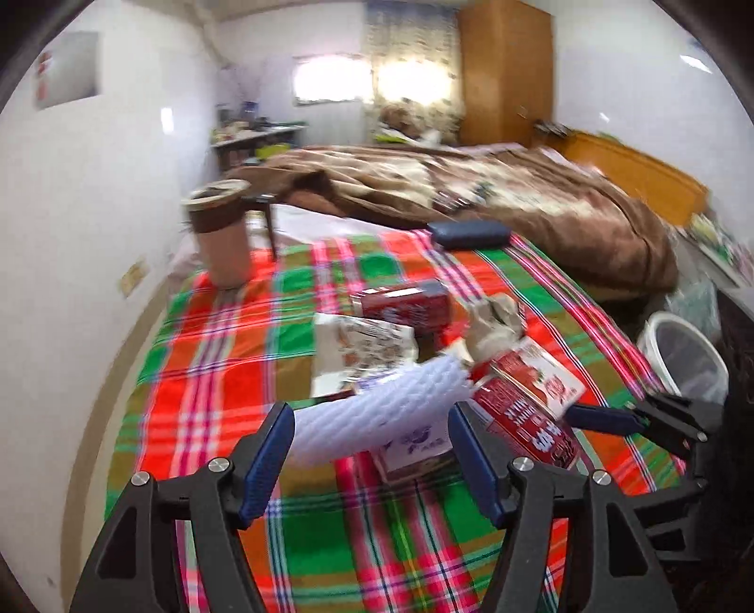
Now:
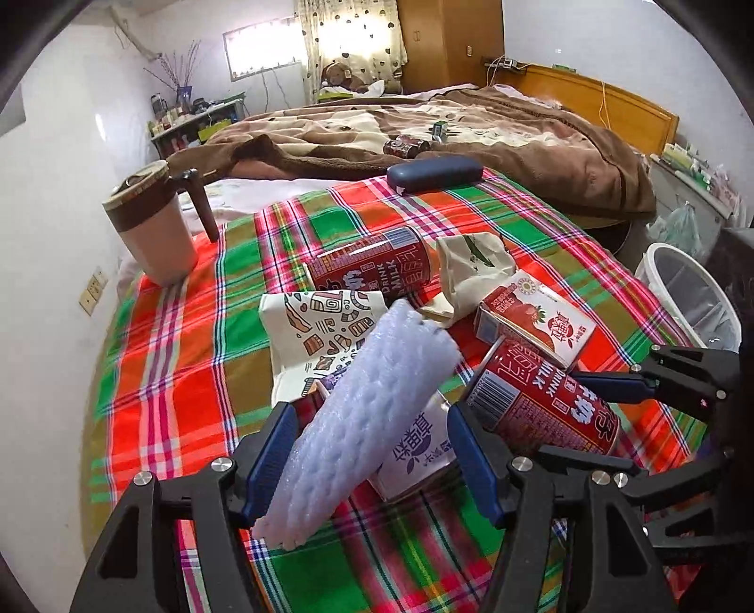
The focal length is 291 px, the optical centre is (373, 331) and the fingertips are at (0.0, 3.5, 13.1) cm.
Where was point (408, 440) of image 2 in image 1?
[412, 434]
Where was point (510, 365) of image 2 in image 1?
[491, 399]
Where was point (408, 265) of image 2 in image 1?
[435, 310]
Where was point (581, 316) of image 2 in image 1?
[573, 379]
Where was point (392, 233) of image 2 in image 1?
[426, 283]
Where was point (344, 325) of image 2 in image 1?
[378, 348]
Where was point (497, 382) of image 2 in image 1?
[478, 410]
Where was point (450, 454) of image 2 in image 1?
[443, 447]
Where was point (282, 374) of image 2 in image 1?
[320, 377]
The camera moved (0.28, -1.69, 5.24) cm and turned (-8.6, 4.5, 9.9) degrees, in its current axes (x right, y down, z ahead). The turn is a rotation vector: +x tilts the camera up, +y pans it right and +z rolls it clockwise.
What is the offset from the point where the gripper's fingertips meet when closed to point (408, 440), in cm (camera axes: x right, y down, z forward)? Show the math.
Same point in image 1: (412, 434)
Lens distortion: small
Without the rotation = (412, 434) rotated by (8.6, -4.5, -9.9) degrees = (401, 381)
Disparity in y = 381 - 440 = -59 px
Pixels from centre = 381 - 331 = 50 px
Depth = (focal length * move down - pixels from centre * move ahead) / disparity = (291 * (-1.69) - 50 * 5.24) / (-59) = (-491.79 - 262) / (-59) = -753.79 / (-59) = 12.8 cm
Right of the camera: about 1.6 cm
Down from the camera: about 5.1 cm
Offset = (right, down, depth) - fingertips = (1.6, 5.1, 12.8) - (0.0, 3.5, 13.1) = (1.6, 1.6, -0.3) cm
Between the fingers? maybe
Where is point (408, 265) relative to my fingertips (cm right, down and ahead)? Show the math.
Same point in image 1: (435, 310)
Lens distortion: small
Without the rotation = (435, 310) rotated by (8.6, -4.5, -9.9) degrees = (404, 257)
Disparity in y = 257 - 265 = -8 px, too small to triangulate
Depth by eye: about 19.3 cm
Right of the camera = (x - centre x) * depth / focal length = (408 - 373) * 19.3 / 291 = 2.3 cm
Down from the camera = (y - centre y) * depth / focal length = (265 - 331) * 19.3 / 291 = -4.4 cm
Offset = (right, down, depth) - fingertips = (2.3, -4.4, 19.3) - (0.0, 3.5, 13.1) = (2.3, -7.9, 6.2) cm
Between the fingers? no
